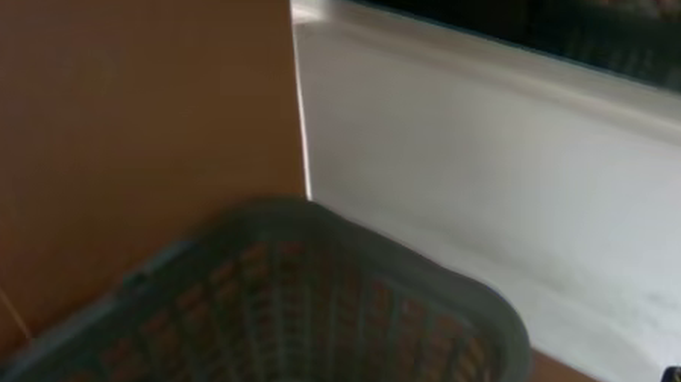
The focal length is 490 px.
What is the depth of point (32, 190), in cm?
37.0
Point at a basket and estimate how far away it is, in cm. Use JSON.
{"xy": [331, 353], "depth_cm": 55.6}
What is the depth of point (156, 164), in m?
0.459
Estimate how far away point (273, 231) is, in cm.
48.7
